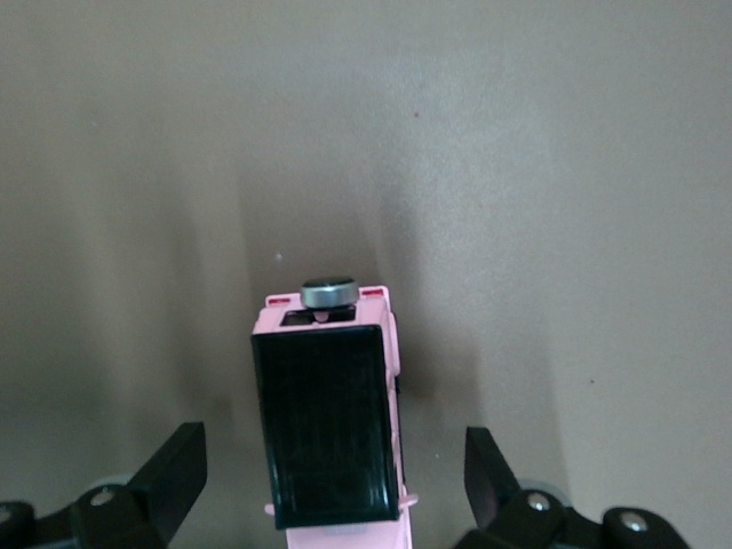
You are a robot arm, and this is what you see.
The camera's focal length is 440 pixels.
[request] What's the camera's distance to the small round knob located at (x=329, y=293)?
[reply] 149 mm.
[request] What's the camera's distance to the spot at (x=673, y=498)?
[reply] 201 mm.
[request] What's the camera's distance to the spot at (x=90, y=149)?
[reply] 185 mm.
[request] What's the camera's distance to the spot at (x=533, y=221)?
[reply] 187 mm.
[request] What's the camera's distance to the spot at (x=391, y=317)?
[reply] 188 mm.
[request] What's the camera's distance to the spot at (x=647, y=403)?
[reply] 196 mm.
